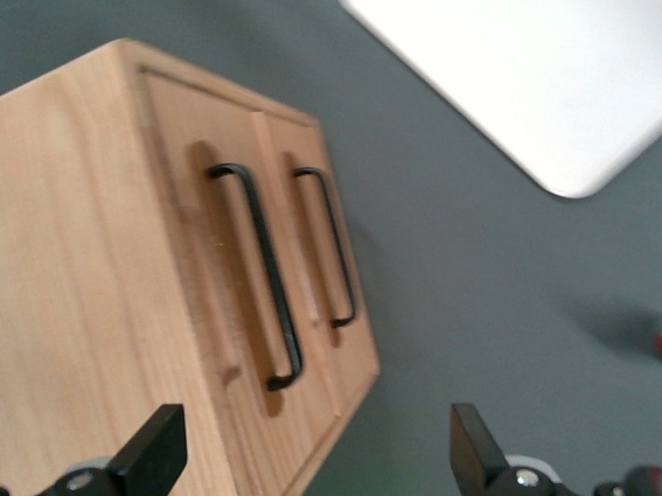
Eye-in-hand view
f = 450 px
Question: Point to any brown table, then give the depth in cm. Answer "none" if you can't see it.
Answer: none

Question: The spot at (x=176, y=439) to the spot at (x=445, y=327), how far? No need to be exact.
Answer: roughly 47 cm

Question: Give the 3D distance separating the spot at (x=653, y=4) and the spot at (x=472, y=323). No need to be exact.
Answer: Around 39 cm.

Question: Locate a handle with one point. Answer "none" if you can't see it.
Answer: (x=271, y=269)

